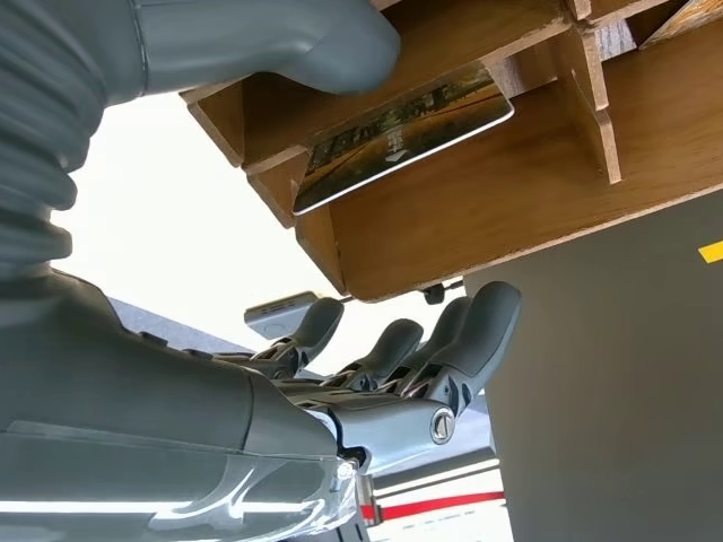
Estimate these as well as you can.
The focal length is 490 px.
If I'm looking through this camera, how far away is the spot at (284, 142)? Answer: 5.1 inches
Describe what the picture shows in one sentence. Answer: A grey robotic hand with its fingers extended is near a brown wooden rack with slots, one of which holds a dark, glossy card-like item with a white edge.
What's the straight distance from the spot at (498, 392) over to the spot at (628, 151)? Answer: 5.9 inches
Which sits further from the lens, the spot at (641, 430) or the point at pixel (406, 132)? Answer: The spot at (641, 430)
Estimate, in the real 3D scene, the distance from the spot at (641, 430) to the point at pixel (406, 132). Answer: 7.2 inches
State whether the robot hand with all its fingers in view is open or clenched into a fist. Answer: The hand is open, with its fingers extended.
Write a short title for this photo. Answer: Robot hand beneath a wooden rack
